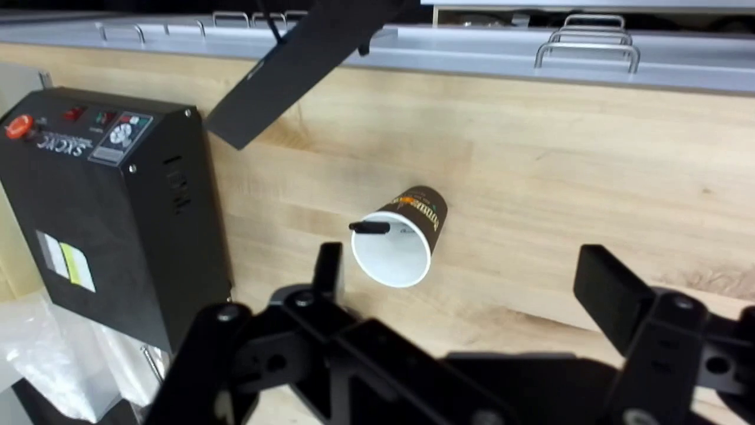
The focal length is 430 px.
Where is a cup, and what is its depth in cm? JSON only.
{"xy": [397, 232], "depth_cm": 48.2}
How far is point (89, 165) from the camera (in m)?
0.532
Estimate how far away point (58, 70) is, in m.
0.708
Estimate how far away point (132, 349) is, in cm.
93.0
